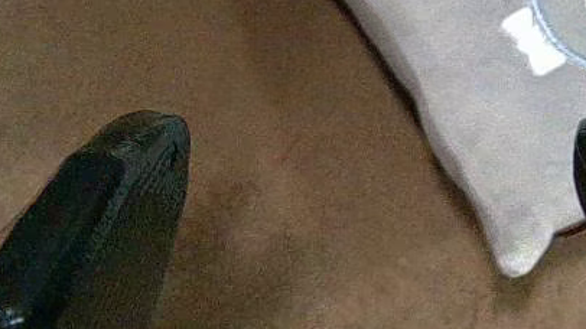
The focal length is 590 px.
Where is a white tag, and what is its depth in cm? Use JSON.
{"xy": [546, 59], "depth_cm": 22.3}
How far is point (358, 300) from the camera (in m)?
0.29
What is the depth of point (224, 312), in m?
0.29
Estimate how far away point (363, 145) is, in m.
0.33
